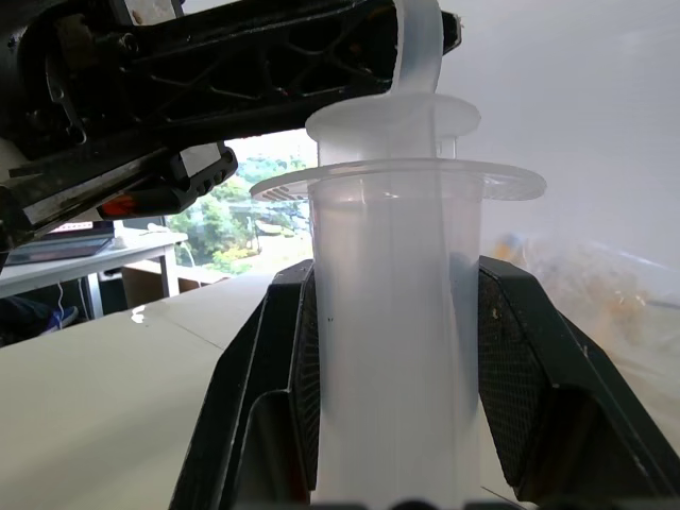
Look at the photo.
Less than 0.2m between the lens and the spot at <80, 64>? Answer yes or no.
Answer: yes
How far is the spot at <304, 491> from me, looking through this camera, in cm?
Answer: 6.8cm
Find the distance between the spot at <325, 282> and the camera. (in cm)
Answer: 8.5cm
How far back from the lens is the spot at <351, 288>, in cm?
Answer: 8.1cm
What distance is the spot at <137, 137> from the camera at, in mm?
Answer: 104mm
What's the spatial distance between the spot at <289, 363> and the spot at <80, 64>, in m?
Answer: 0.092m
